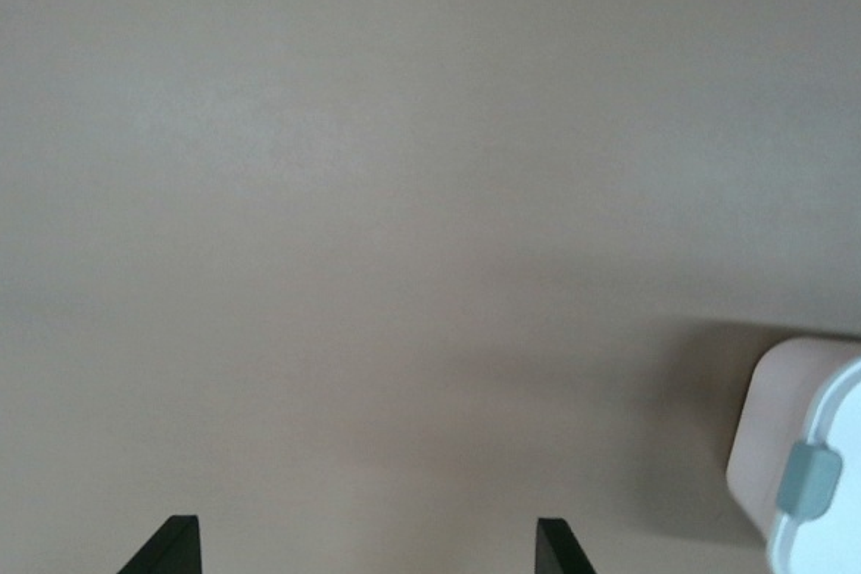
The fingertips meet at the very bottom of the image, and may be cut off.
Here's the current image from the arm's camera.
Prompt: How far left/right must the TCP travel to sit in line with the clip @ (810,479)?
Response: 33.6 cm to the right, roughly.

